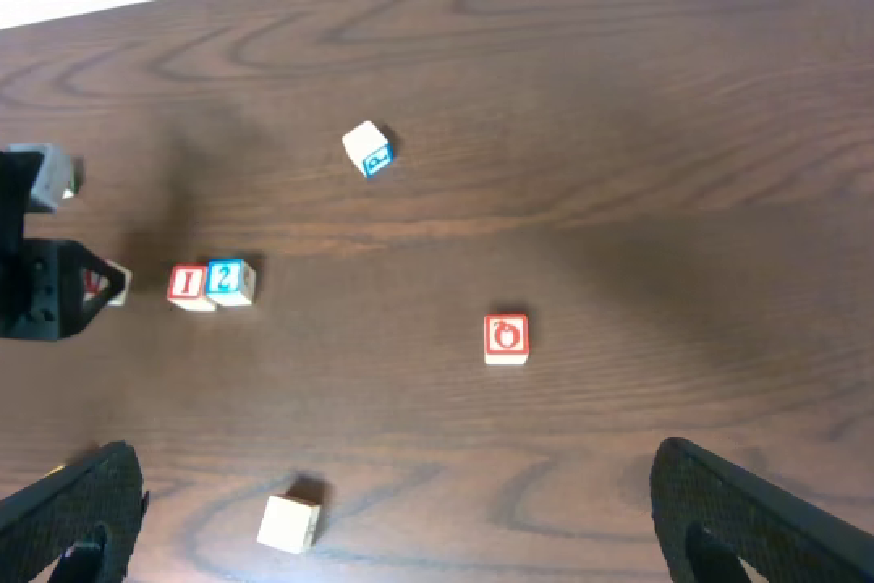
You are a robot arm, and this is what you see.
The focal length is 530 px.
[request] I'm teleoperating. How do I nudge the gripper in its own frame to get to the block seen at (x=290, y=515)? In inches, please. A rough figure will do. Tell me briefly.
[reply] It's 3 inches left, 9 inches down and 7 inches forward.
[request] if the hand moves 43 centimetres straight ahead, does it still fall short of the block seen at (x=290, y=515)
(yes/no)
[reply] No
